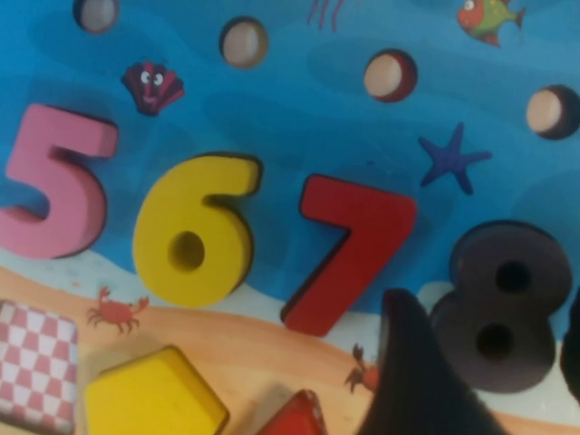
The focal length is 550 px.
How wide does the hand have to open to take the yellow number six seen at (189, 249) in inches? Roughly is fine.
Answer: I'd say 1 inch.
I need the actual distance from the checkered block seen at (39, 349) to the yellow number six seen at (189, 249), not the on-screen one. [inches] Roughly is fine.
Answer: About 2 inches, straight-line.
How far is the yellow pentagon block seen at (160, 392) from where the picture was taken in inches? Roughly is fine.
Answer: Estimated at 6 inches.
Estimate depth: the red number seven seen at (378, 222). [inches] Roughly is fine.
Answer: Looks like 5 inches.
